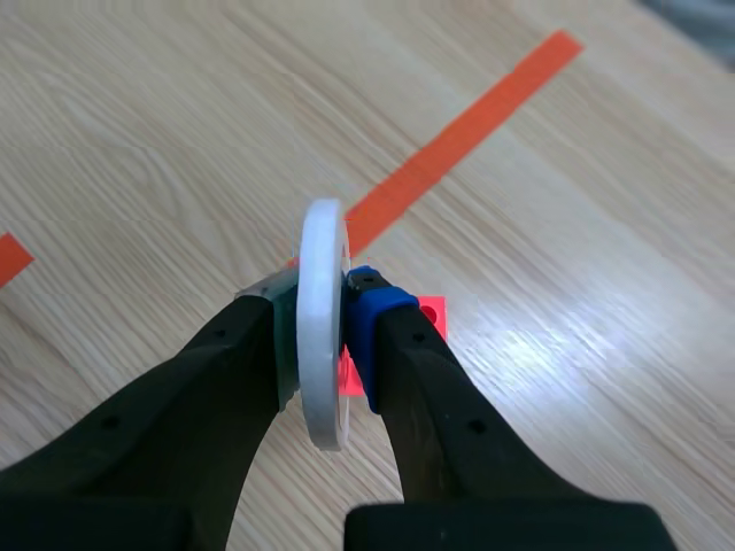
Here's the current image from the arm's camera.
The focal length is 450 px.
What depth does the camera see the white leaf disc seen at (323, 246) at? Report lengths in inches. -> 4.1
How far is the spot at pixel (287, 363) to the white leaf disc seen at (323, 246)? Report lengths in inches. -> 1.3
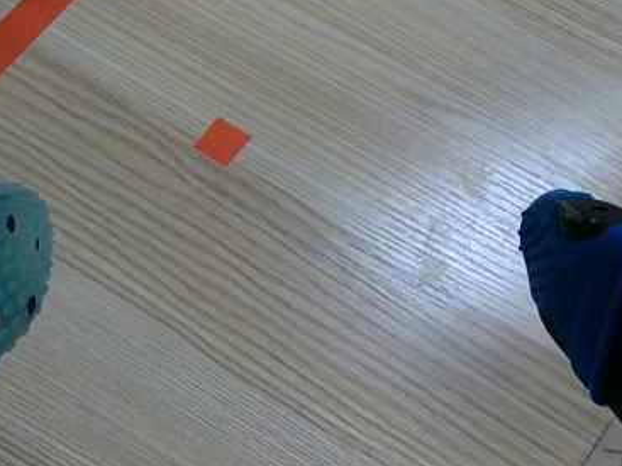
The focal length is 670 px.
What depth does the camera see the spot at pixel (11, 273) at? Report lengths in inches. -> 4.4
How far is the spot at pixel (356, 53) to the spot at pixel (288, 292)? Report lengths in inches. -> 5.1
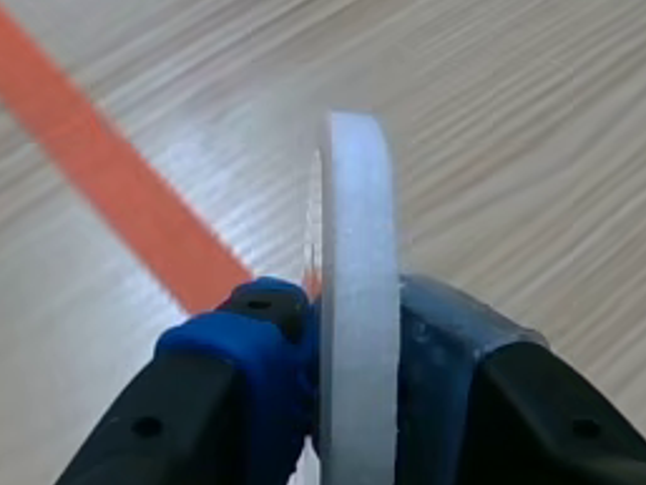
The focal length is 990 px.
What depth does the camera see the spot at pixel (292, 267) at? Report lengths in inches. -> 9.8
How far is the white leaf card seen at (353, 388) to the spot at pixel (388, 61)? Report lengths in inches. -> 7.2
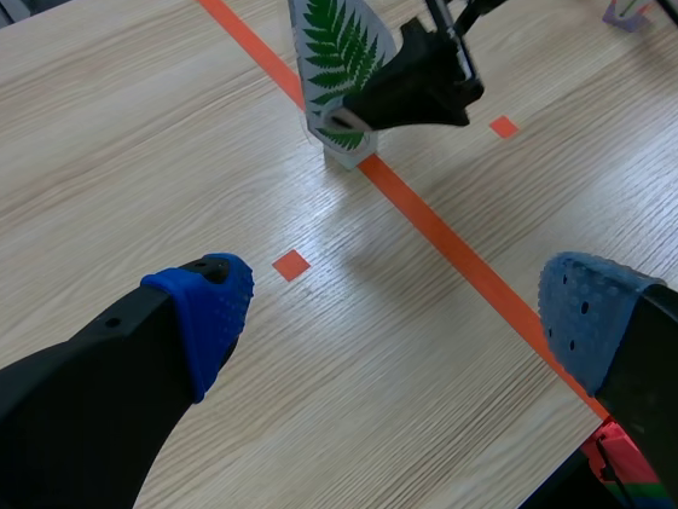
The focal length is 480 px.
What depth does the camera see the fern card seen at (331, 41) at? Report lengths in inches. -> 11.7
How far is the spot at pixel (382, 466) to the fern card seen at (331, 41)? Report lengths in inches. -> 10.3
